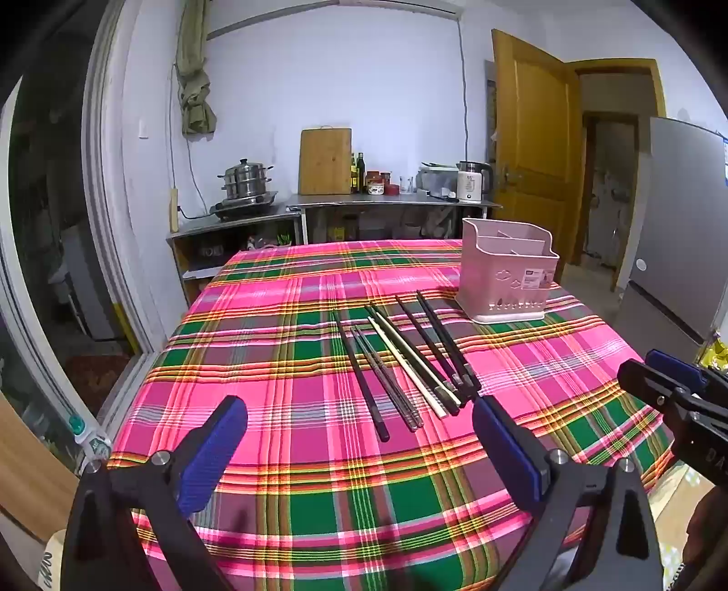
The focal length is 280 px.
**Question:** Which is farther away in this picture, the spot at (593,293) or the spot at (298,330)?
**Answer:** The spot at (593,293).

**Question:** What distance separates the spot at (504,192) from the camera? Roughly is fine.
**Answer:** Around 1.4 meters.

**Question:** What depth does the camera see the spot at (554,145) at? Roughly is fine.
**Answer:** Around 1.3 meters.

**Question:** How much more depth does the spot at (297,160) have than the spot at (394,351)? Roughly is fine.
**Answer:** Around 1.2 meters.

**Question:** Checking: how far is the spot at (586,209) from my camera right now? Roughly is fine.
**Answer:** Around 2.4 meters.

